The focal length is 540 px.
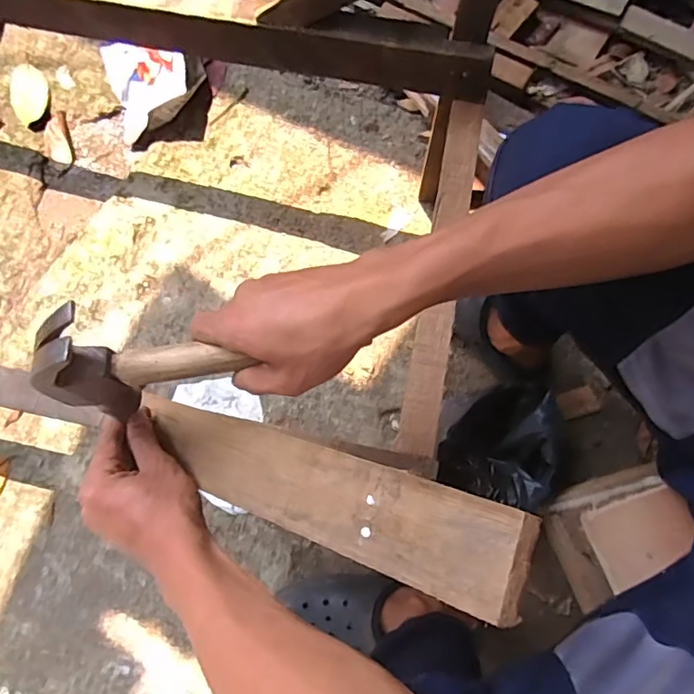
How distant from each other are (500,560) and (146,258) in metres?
0.77

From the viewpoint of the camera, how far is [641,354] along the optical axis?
0.41 m

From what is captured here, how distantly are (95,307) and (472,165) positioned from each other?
61.4 centimetres

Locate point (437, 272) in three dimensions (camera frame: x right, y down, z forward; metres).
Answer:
(0.050, -0.041, 0.297)

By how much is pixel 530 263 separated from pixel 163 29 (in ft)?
1.88

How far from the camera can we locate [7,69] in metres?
0.98

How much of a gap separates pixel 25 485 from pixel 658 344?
32.30 inches

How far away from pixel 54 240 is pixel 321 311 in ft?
2.59

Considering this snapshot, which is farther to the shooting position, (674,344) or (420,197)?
(420,197)

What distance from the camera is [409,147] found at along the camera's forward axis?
3.031 ft

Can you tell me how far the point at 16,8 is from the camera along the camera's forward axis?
0.67 metres

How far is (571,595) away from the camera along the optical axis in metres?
0.74

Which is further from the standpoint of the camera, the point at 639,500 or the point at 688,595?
the point at 639,500

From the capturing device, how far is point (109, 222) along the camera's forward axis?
90.7cm

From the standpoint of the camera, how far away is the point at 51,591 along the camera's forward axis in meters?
0.74

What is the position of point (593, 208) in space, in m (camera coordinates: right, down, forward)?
(0.131, -0.074, 0.288)

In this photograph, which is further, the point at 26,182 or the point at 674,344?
the point at 26,182

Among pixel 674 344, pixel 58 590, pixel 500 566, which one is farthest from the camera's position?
pixel 58 590

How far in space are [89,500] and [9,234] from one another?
739 millimetres

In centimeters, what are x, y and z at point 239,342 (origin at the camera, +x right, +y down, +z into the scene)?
(-6.4, -0.2, 32.2)

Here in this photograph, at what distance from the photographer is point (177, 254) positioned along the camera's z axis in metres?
0.88

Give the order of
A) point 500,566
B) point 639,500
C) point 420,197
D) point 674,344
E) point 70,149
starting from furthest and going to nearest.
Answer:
point 70,149
point 420,197
point 639,500
point 674,344
point 500,566

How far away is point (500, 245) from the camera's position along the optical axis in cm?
29.6
